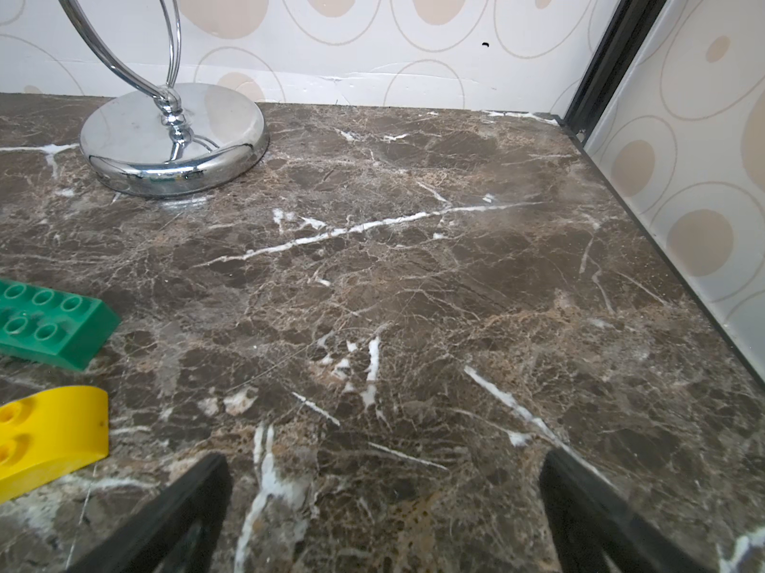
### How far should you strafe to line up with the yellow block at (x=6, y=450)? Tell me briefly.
About 0.155 m to the left, I think.

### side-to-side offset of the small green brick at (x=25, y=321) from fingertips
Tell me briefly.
About 0.183 m to the left, I think.

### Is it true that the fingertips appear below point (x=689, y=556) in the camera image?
No.

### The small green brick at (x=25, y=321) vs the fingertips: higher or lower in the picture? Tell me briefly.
The small green brick at (x=25, y=321) is higher in the picture.

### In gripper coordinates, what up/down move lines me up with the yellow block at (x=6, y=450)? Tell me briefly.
Move 0.027 m down.

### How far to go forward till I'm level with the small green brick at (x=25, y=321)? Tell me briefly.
Still 0.073 m.

